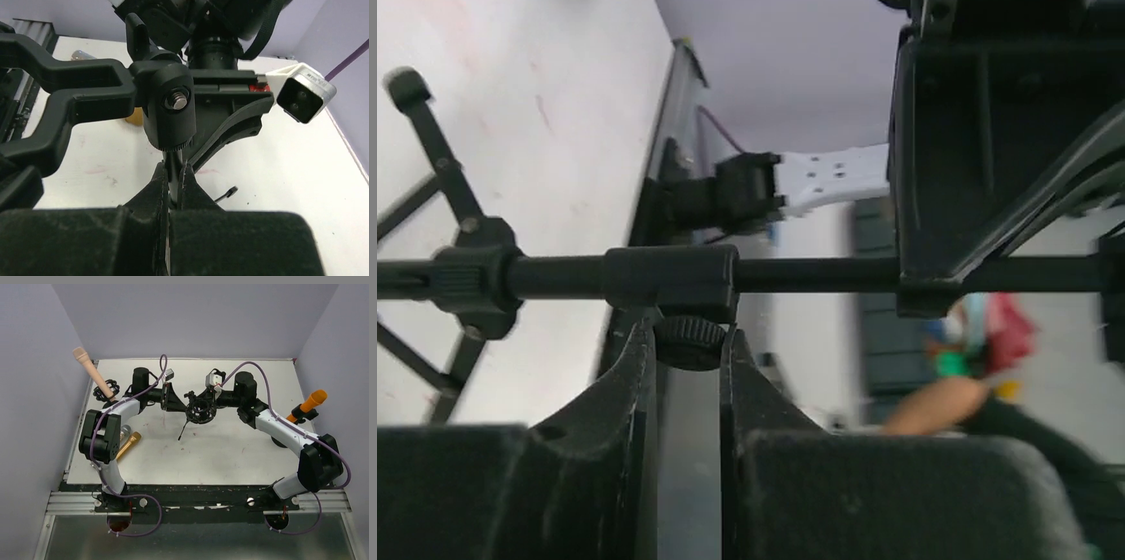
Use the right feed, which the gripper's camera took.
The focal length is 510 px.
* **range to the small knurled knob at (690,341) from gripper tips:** 1.7cm
